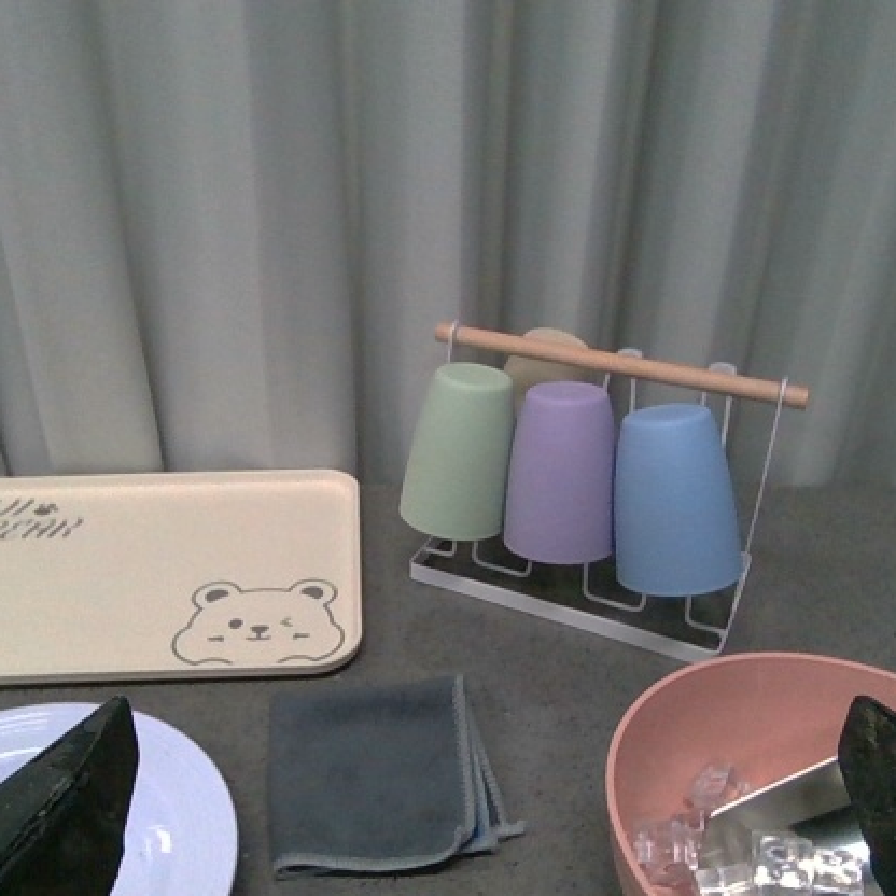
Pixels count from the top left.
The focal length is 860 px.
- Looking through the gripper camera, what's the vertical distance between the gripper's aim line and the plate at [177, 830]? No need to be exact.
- Down by 271 millimeters.
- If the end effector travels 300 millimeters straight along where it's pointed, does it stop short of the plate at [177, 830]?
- No.
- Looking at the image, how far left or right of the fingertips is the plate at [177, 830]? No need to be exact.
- Left by 119 millimeters.
